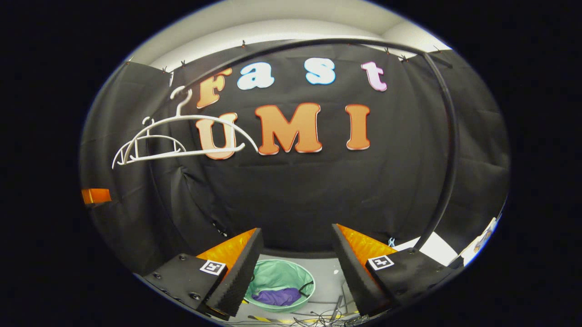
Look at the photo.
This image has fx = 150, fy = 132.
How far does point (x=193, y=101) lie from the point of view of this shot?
75.1 cm
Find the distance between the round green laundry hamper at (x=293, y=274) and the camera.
62.4 cm
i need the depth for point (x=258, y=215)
97.3 cm
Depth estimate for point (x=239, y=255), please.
8.4 cm
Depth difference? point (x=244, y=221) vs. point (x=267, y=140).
21.6 cm
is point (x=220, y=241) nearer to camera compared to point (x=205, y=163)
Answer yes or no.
No
